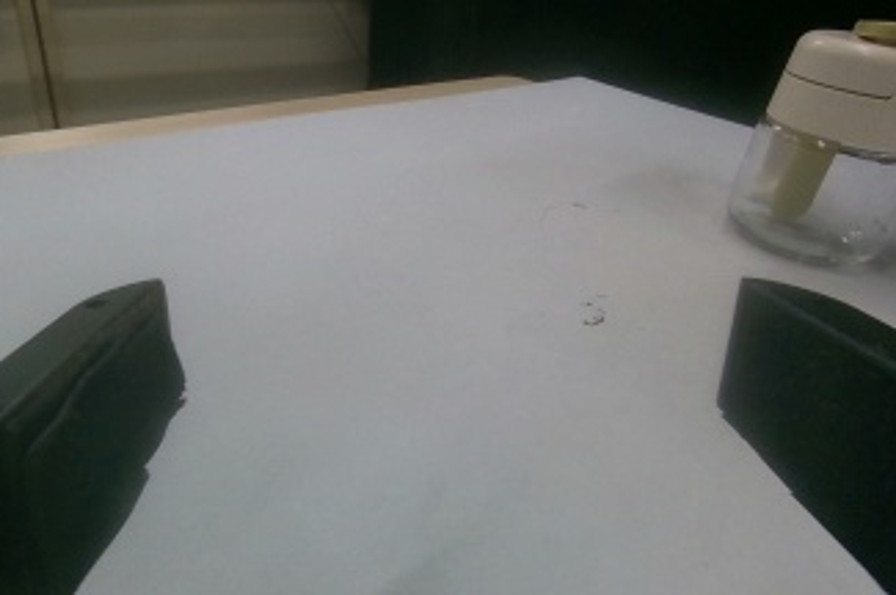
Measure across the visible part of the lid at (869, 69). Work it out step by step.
Actual span ≈ 6.5 cm
Endpoints: (869, 23), (869, 150)
Span in the image = 150 − 23 = 127 px
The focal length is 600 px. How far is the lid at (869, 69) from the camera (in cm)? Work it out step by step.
Distance = focal length × actual span ÷ span in the image = 600 × 6.5 ÷ 127 = 30.7 cm
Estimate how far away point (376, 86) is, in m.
1.69
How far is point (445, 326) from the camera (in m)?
0.25
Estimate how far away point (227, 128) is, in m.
0.44
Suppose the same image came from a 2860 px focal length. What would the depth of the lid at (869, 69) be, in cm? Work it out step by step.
Distance = focal length × actual span ÷ span in the image = 2860 × 6.5 ÷ 127 = 146.4 cm
